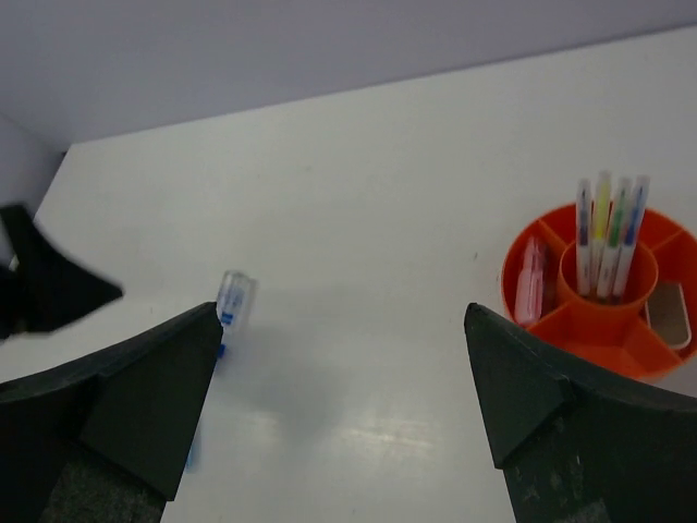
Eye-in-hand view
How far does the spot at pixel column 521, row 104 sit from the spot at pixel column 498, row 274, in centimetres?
approx. 24 cm
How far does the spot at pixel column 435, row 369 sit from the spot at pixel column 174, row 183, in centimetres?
approx. 53 cm
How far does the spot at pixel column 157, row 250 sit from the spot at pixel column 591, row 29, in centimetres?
approx. 67 cm
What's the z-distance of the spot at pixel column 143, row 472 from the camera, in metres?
approx. 0.10 m
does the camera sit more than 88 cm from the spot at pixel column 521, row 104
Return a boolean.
false
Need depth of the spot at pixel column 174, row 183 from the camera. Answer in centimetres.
approx. 70 cm
